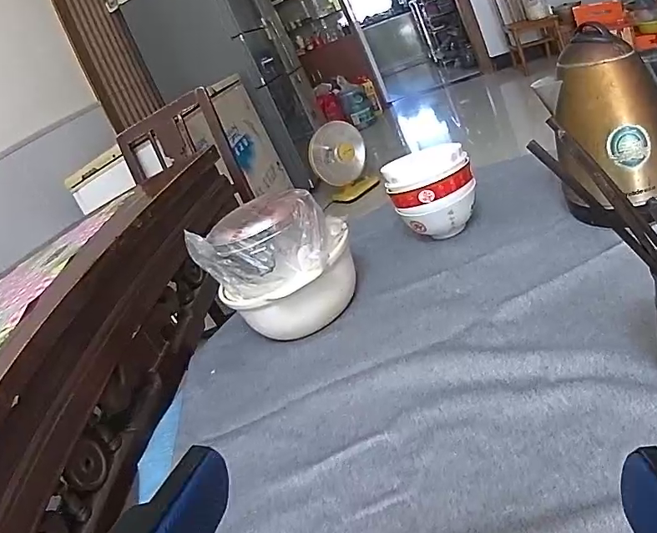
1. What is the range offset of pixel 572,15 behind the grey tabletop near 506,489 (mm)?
3346
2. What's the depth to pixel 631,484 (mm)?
92
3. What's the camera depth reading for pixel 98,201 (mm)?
1846
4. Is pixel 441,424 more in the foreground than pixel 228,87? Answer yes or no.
Yes
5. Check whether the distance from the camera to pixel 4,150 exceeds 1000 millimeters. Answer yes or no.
Yes
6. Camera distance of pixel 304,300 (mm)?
597
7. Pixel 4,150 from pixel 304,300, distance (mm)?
1738
